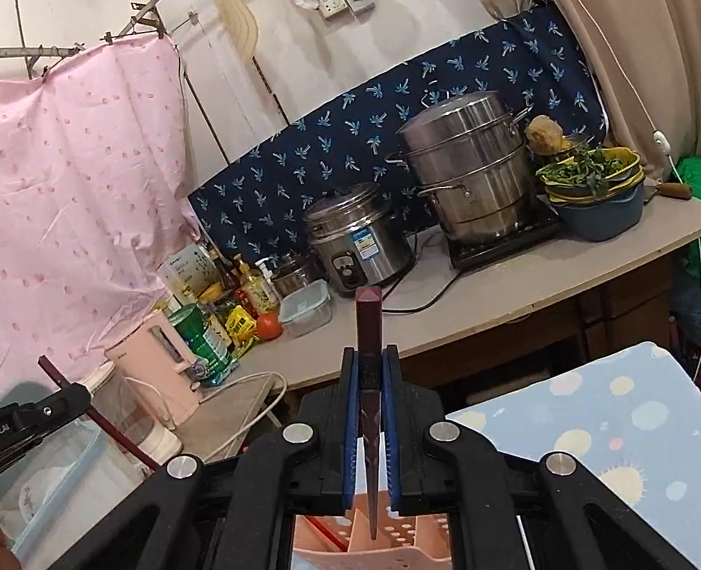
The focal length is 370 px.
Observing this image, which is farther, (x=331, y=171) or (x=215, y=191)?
(x=215, y=191)

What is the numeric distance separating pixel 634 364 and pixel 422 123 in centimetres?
61.4

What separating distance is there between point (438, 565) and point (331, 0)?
139.8 centimetres

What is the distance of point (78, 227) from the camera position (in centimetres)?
83.1

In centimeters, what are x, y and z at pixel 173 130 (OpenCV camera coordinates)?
(-66.4, -56.0, 119.3)

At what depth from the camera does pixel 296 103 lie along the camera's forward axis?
119.5 cm

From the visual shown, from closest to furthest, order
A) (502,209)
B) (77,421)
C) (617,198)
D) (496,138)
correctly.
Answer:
(77,421), (617,198), (496,138), (502,209)

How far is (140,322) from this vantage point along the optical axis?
29.90 inches

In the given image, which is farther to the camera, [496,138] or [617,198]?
[496,138]

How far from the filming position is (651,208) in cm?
64.3

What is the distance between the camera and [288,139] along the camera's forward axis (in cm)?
114.7

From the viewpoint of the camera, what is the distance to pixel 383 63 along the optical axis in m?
1.091

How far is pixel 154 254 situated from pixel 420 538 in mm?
1179

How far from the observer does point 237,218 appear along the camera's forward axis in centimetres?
132.5

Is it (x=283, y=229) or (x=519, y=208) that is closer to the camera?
(x=519, y=208)

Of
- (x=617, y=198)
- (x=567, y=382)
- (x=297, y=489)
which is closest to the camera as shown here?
(x=297, y=489)

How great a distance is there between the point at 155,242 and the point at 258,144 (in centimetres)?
48.1

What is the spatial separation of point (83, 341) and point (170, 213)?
1.912ft

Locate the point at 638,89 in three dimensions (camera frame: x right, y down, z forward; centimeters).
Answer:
(80.1, -54.0, 70.9)

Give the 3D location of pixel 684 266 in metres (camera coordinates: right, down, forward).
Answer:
(0.814, -0.033, 0.646)

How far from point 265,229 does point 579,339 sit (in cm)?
107.8

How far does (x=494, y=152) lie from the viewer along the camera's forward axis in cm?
70.9

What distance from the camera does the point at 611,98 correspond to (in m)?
0.772
